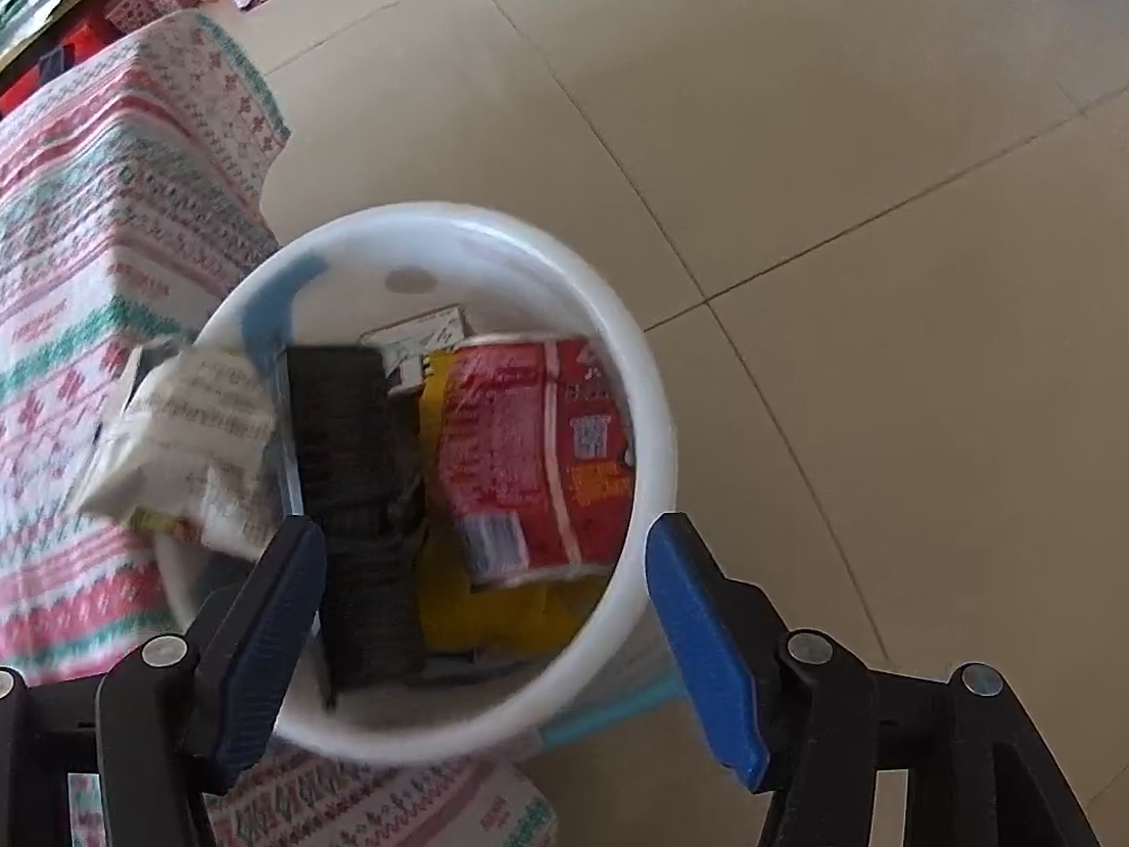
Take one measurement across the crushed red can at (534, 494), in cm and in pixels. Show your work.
Real span ≈ 7.6 cm
Edges: (516, 341), (545, 580)
Apparent span = √((545 − 516)² + (580 − 341)²) = 241 px
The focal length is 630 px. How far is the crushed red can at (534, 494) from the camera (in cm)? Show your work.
Distance from the camera = focal length × real span ÷ apparent span = 630 × 7.6 ÷ 241 = 19.9 cm
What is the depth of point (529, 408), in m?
0.198
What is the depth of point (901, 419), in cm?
42.7
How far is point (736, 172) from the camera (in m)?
0.542
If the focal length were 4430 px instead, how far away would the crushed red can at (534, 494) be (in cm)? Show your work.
Distance from the camera = focal length × real span ÷ apparent span = 4430 × 7.6 ÷ 241 = 139.7 cm
